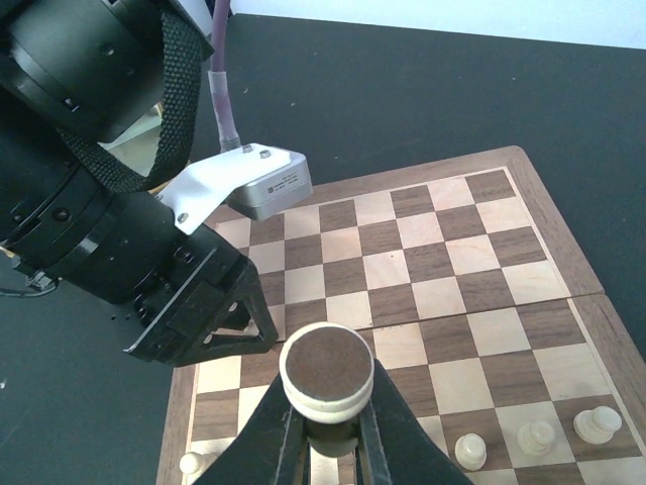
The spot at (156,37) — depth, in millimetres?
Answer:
132 mm
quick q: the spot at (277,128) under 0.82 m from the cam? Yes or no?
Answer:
yes
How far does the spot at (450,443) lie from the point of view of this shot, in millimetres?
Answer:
214 mm
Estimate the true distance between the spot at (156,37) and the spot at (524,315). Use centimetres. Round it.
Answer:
24 cm
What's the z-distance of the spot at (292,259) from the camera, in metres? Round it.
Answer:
0.31 m
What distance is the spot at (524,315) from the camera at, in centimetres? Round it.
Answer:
24 cm
